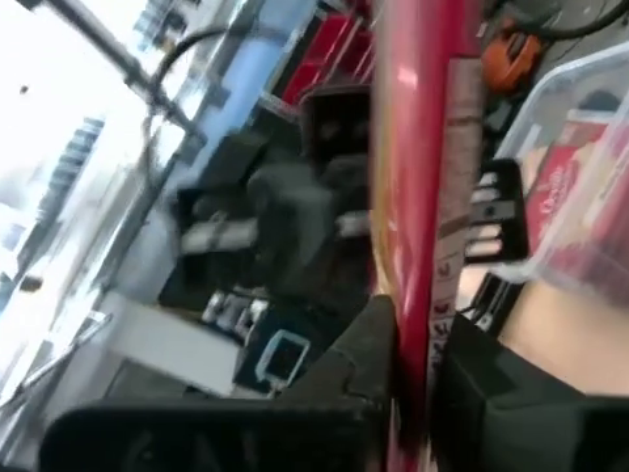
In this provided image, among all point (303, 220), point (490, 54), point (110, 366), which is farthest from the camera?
point (110, 366)

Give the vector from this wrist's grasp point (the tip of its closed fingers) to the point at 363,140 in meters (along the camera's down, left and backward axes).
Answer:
(-0.073, -0.007, -0.133)

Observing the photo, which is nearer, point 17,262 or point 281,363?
point 281,363

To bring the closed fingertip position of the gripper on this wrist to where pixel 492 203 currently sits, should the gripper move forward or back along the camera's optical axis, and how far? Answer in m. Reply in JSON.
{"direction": "forward", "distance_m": 0.114}

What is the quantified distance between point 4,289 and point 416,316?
4.683 metres

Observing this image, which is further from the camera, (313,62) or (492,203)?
(313,62)

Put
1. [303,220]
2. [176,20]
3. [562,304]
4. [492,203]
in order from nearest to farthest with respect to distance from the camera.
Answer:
[303,220] < [492,203] < [562,304] < [176,20]

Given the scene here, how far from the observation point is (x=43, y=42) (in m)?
3.110

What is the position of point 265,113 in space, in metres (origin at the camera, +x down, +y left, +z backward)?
(-1.332, 0.523, -4.677)

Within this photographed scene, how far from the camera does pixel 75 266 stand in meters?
4.510

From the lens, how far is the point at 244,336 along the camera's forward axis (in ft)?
8.794

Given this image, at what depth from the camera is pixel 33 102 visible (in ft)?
11.043

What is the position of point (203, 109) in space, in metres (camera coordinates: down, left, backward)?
(-1.365, 1.183, -4.702)

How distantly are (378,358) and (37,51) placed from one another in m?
3.836

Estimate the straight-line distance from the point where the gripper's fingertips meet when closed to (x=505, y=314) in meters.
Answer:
0.532

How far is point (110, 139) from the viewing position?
4164mm

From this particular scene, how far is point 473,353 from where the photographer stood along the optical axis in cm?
6.9

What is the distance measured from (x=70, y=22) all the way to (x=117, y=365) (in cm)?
388.4

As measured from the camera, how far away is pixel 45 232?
13.036ft

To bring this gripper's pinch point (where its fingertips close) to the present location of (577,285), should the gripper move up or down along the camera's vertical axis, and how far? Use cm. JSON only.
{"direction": "down", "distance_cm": 2.7}

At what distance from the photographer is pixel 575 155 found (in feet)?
1.358

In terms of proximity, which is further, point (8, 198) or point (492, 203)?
point (8, 198)

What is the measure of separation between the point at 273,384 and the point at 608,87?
8.110ft

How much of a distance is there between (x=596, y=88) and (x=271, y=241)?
43.7 cm

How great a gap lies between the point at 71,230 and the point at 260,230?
15.355 feet

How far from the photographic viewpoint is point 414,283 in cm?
7.3

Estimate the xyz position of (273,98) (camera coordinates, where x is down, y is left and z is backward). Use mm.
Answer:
(-1485, 437, -4656)
